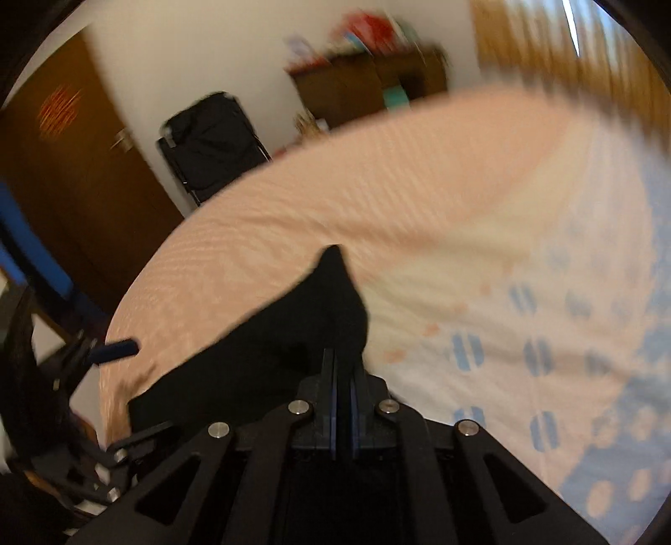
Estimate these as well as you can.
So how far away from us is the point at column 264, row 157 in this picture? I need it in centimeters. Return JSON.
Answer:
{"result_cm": 150.1}
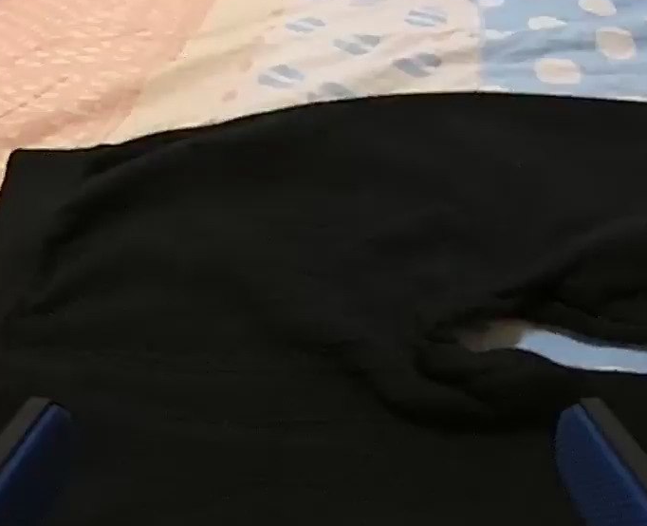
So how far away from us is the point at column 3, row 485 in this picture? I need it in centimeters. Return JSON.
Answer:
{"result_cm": 8.0}
